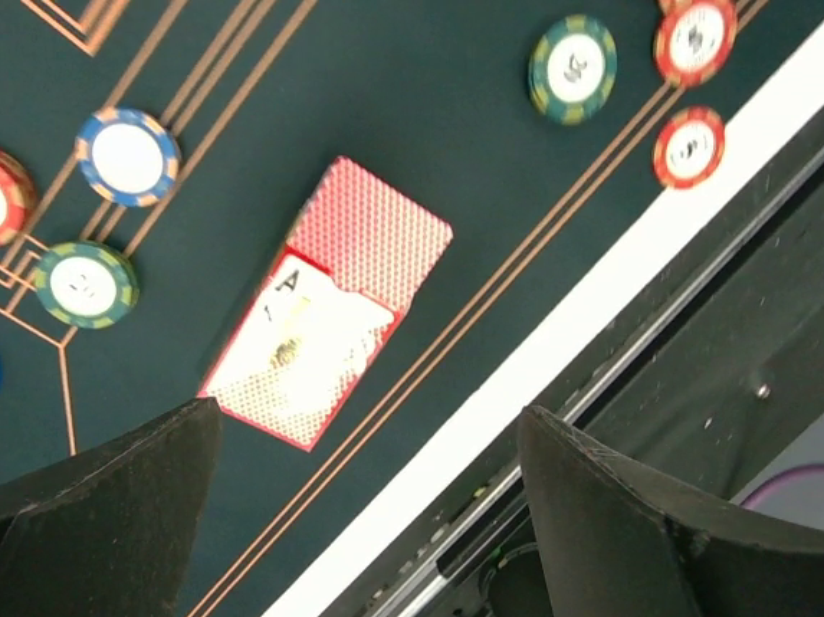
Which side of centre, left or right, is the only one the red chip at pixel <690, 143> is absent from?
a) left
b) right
a) left
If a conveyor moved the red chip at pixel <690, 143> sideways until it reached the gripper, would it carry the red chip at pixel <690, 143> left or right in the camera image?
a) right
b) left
b) left
